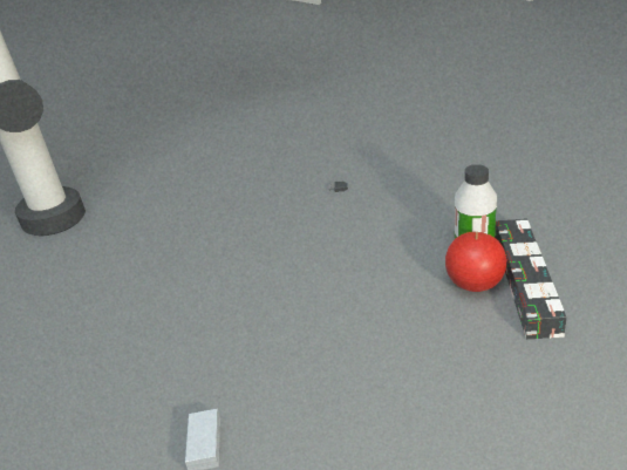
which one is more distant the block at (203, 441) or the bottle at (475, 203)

the bottle

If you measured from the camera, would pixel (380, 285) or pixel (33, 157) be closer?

pixel (380, 285)

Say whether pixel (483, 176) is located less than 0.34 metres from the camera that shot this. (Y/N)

N

